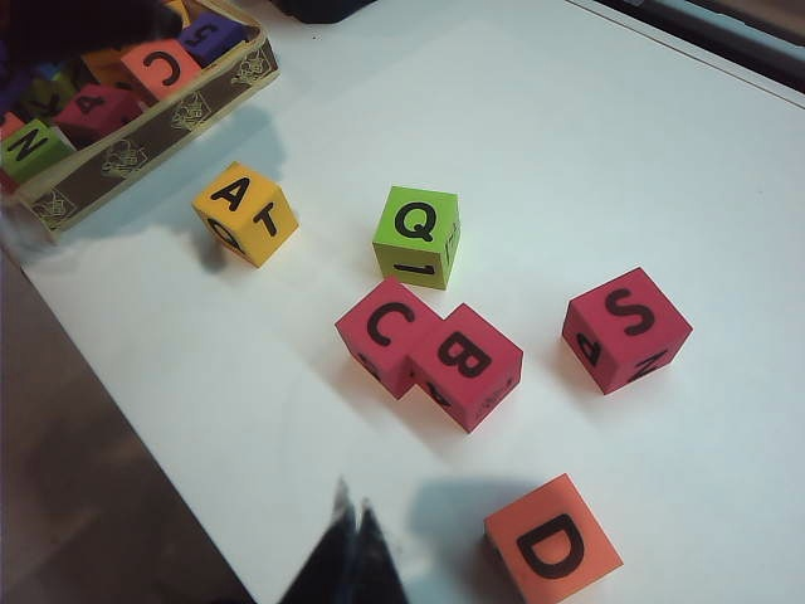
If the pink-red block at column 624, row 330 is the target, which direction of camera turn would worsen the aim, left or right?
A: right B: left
B

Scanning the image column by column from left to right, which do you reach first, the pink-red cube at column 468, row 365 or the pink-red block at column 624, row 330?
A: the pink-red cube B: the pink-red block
A

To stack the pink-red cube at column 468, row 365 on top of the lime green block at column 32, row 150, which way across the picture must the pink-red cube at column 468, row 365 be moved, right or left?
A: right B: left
B

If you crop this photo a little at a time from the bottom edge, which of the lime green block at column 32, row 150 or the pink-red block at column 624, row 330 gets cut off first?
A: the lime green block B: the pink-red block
B

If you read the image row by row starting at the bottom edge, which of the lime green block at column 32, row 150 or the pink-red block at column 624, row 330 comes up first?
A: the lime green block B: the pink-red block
B

